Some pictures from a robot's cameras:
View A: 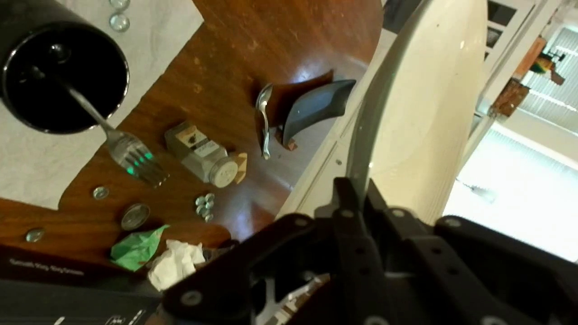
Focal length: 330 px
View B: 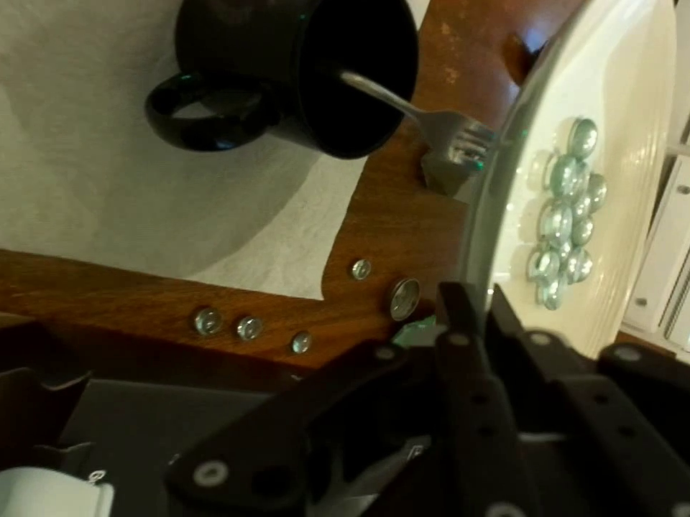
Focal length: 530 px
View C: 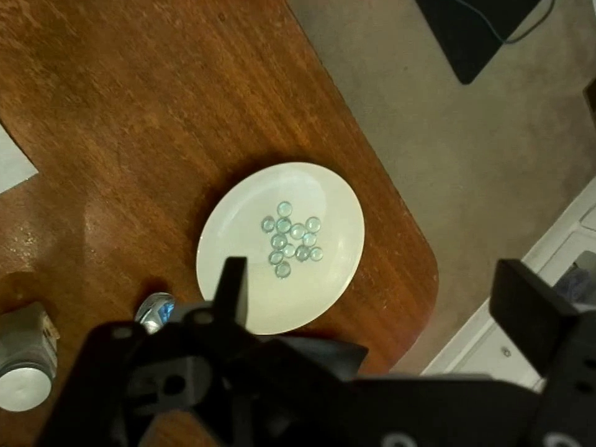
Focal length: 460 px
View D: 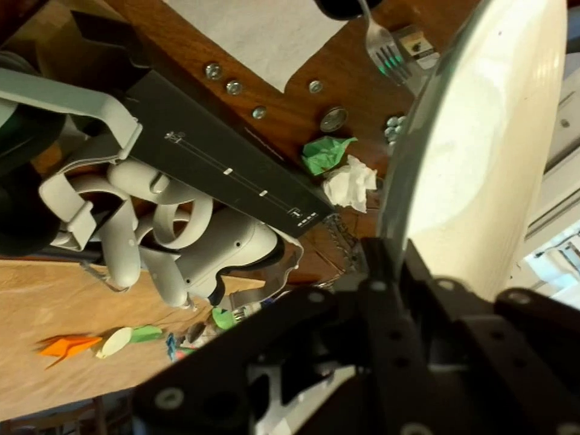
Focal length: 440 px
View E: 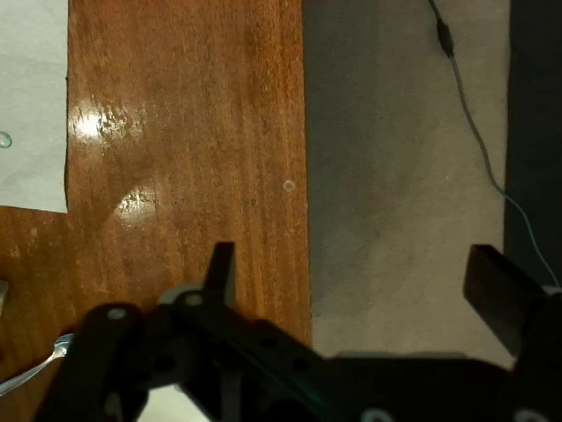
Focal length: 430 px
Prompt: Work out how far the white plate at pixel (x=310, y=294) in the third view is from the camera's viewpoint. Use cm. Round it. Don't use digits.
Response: Fifty-nine centimetres.

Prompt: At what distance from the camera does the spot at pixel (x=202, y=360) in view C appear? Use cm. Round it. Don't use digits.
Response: Eleven centimetres.

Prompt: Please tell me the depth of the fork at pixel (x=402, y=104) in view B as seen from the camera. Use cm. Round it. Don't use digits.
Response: Twenty-six centimetres.

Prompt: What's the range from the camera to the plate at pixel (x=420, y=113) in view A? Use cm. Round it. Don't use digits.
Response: Twenty centimetres.

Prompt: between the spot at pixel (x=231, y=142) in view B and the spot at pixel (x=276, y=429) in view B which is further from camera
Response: The spot at pixel (x=231, y=142) in view B.

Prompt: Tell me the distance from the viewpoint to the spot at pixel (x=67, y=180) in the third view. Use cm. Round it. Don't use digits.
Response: Forty-three centimetres.

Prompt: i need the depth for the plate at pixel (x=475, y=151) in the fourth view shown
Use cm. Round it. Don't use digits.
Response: Twenty centimetres.

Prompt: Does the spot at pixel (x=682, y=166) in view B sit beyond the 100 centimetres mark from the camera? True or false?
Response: True.

